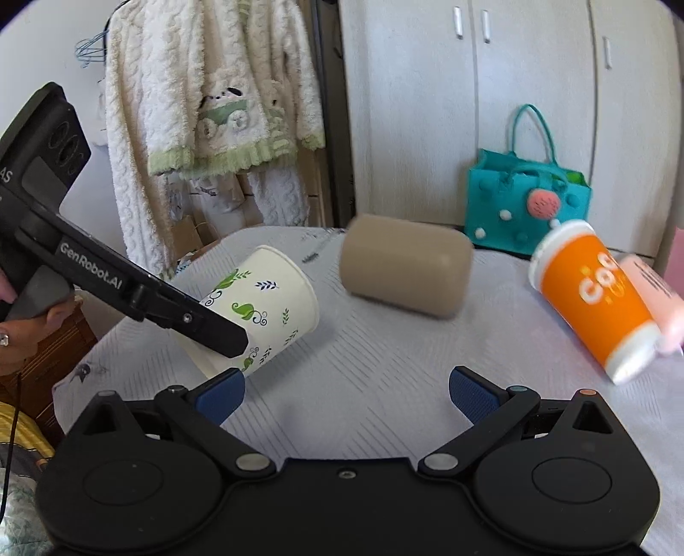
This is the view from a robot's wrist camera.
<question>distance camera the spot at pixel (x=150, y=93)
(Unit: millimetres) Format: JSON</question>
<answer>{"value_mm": 455}</answer>
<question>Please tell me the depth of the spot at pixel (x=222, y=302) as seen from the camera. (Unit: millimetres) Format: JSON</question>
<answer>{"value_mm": 174}</answer>
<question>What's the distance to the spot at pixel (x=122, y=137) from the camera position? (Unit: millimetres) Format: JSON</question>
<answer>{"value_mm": 602}</answer>
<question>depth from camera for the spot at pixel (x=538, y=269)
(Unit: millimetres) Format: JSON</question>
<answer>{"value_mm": 262}</answer>
